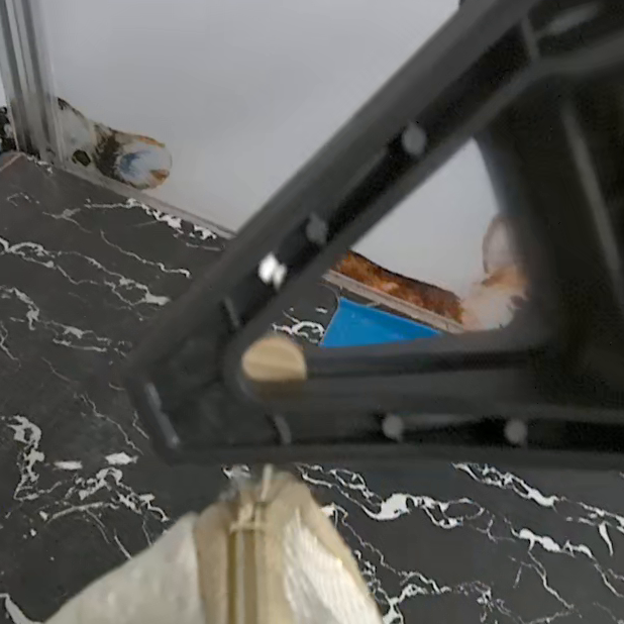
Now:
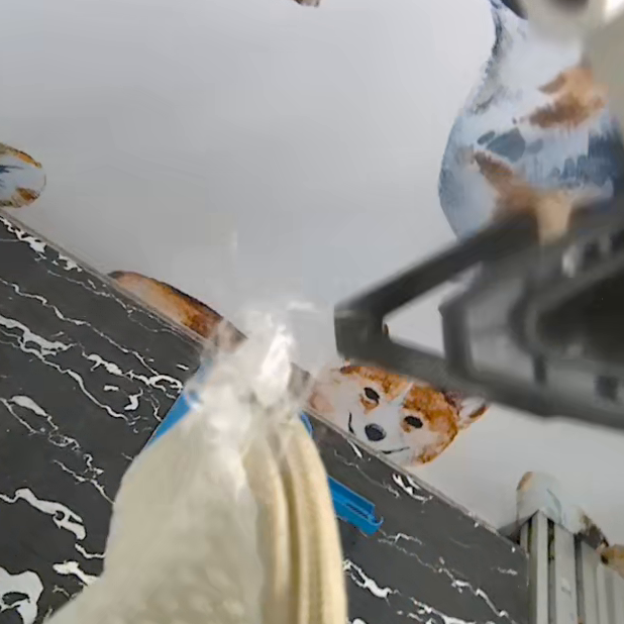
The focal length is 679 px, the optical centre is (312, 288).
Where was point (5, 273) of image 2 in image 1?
[150, 254]
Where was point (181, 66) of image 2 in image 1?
[265, 19]
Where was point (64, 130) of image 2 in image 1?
[176, 108]
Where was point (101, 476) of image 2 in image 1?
hidden
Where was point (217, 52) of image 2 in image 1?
out of view
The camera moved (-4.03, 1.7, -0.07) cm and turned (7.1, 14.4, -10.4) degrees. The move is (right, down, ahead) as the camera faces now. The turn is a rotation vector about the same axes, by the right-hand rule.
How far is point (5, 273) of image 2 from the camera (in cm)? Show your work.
In image 1: (150, 254)
Lens distortion: small
Corrected for the turn = (150, 254) rotated by (-7.1, -14.4, 10.4) degrees = (-43, 291)
Shift in x = -43 - 5 = -48 px
Pixels from centre = -43 - 312 = -355 px
Depth = (focal length · move right - pixels from centre · move ahead) / shift = (679 · (-4.03) - (-355) · (-0.07)) / (-48) = (-2736.37 - 24.85) / (-48) = -2761.22 / (-48) = 57.5 cm
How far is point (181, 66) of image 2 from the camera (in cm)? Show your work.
In image 1: (265, 19)
Lens distortion: small, but non-square pixels can throw off triangulation
Estimated depth ≈ 57.7 cm
